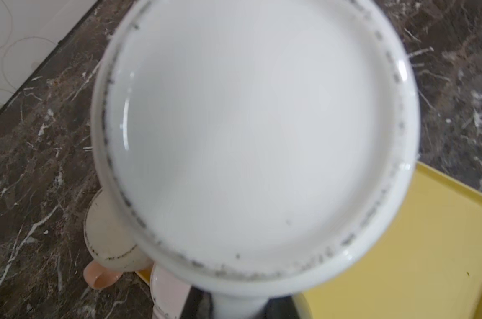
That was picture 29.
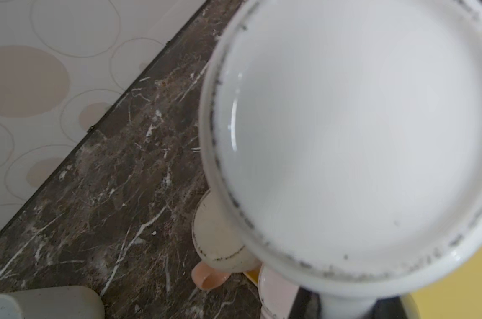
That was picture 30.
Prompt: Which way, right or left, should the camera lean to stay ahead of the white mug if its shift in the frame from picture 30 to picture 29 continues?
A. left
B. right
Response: A.

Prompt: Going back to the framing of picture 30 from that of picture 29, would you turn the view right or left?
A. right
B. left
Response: B.

